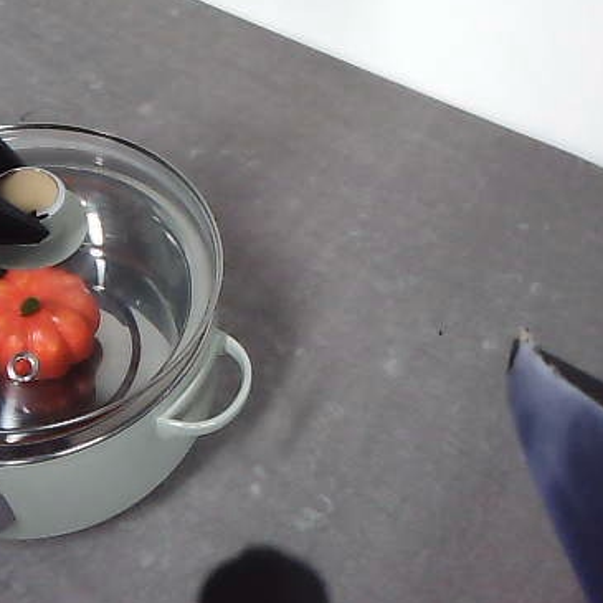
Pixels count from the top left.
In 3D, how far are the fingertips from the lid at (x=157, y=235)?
I estimate 408 mm.
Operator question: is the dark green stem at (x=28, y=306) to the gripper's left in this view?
Yes.
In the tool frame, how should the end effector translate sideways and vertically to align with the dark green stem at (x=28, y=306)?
Move 141 mm to the left and 155 mm down.
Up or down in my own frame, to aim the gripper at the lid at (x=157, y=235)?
For pointing at the lid at (x=157, y=235), the required vertical shift in the gripper frame is down.
